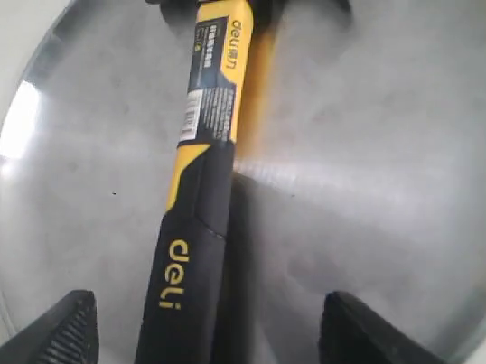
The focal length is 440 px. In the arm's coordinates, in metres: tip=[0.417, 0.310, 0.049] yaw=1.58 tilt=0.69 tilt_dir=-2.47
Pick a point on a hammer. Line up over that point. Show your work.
Hammer: pixel (176, 334)
Where the gripper would land: (283, 310)
Error right in the image ≈ -0.030 m
Error up in the image ≈ -0.008 m
Image right, in the arm's axes = (cos(yaw), sin(yaw)) = (cos(1.58), sin(1.58)) = (-0.009, 1.000)
Image up, in the arm's axes = (-sin(yaw), cos(yaw)) = (-1.000, -0.009)
Move = error right · image right + error up · image up = -0.030 · (-0.009, 1.000) + (-0.008) · (-1.000, -0.009) = (0.008, -0.030) m
New position = tip + move = (0.417, 0.310) + (0.008, -0.030) = (0.425, 0.280) m
Distance to move = √(0.008² + (-0.030)²) = 0.031 m
Lined up to begin with (within 0.02 m)? 0.031 ≥ 0.02, so no
